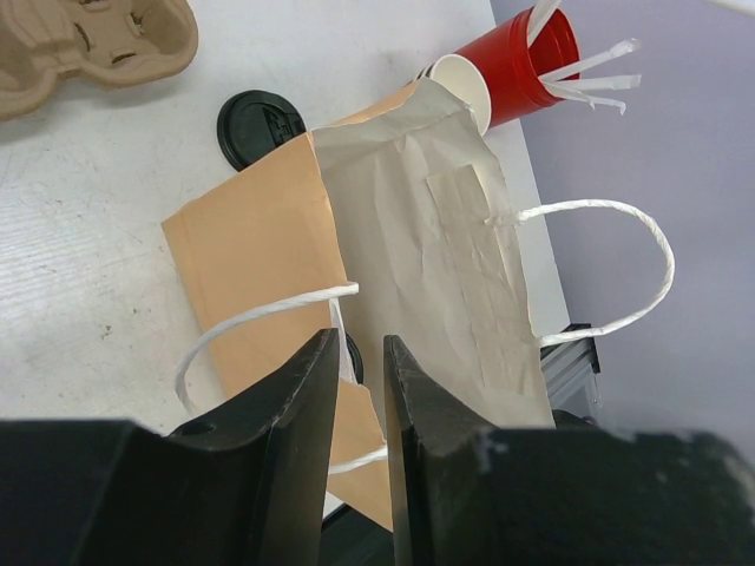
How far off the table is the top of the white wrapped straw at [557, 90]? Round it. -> Its top is 8 in up.
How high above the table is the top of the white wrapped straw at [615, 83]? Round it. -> It reaches 8 in.
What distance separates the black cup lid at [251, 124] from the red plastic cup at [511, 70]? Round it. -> About 11 in, straight-line.
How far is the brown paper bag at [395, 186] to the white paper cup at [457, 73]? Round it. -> 9 in
